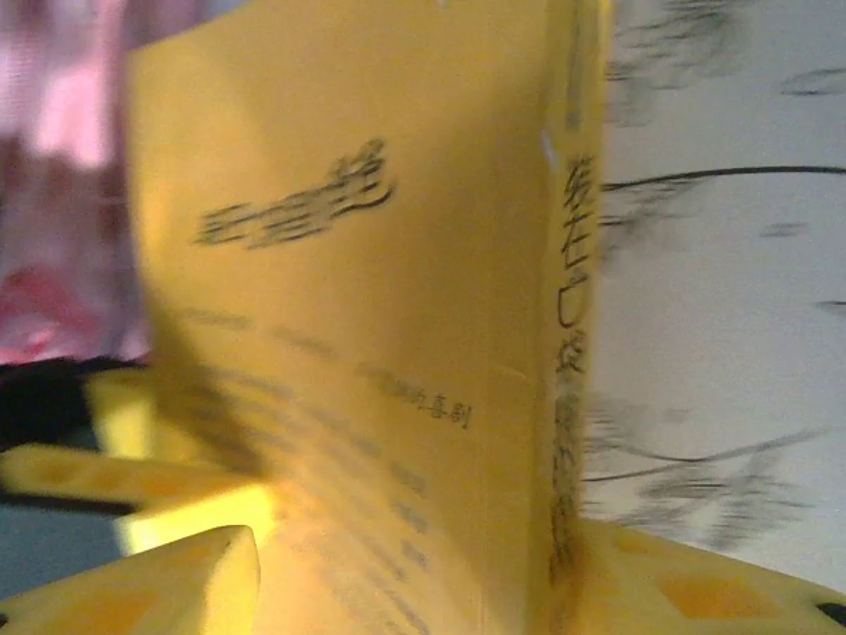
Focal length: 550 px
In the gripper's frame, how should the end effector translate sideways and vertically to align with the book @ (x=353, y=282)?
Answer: left: 0.011 meters, up: 0.030 meters
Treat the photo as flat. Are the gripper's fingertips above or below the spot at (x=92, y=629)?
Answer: above
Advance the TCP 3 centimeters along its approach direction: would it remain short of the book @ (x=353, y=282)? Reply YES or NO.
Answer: YES
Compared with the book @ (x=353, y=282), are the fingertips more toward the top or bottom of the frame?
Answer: bottom
